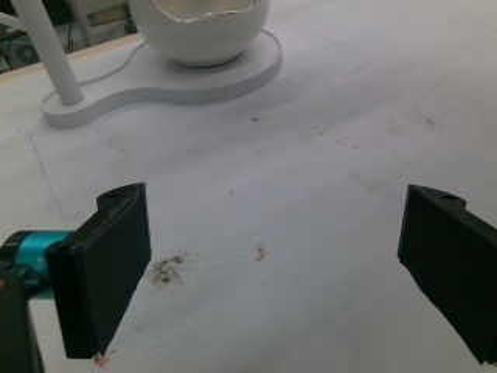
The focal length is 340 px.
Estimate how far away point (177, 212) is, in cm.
22.7
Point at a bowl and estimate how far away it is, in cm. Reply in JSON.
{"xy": [199, 31], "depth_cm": 29.2}
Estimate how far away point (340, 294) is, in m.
0.177
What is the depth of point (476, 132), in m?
0.266
